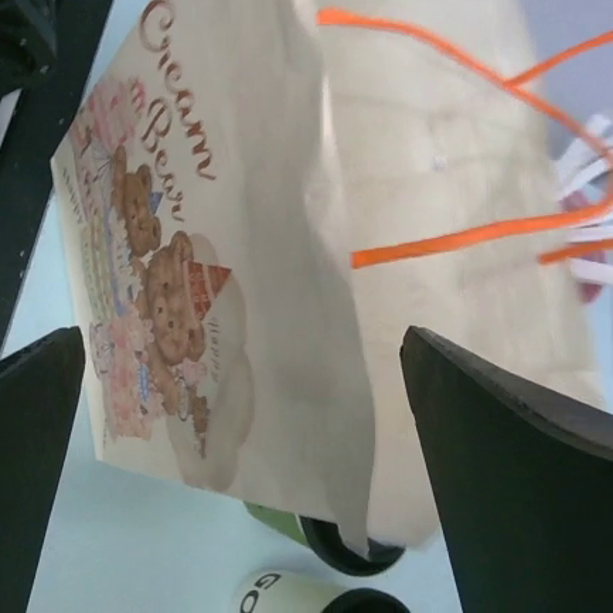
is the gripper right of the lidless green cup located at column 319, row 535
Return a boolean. False
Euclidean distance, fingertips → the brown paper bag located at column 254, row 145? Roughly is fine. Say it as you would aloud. Seven centimetres.
